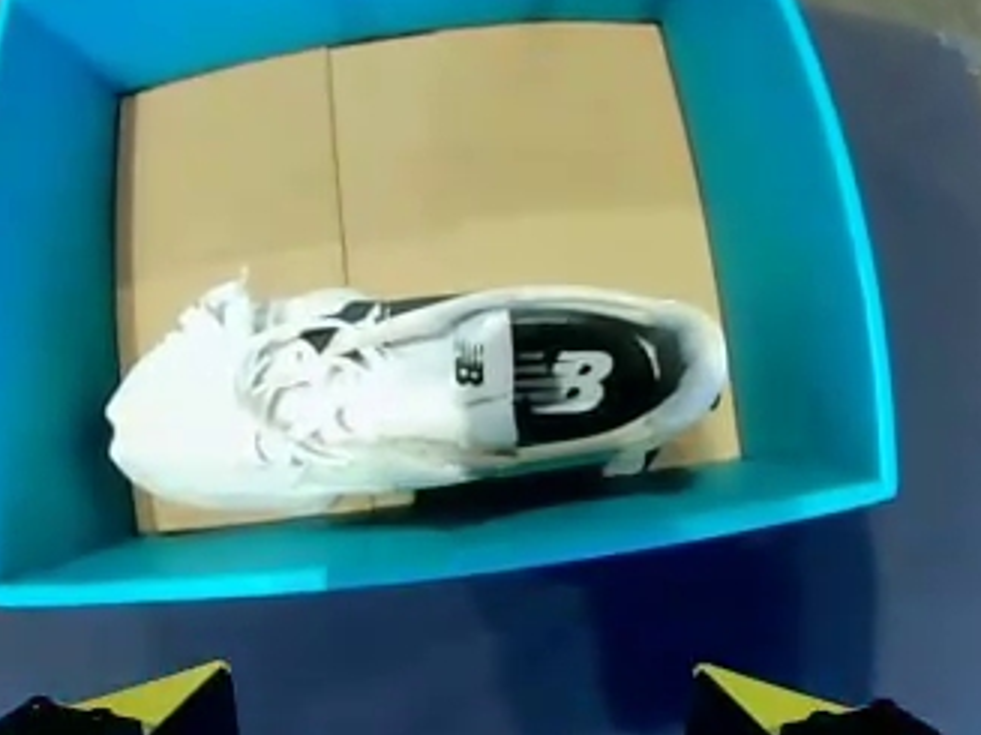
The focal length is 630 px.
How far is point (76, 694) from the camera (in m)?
0.342
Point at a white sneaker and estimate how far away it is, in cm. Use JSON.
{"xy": [307, 400], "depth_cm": 25.1}
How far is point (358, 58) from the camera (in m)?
0.329
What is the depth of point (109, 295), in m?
0.327
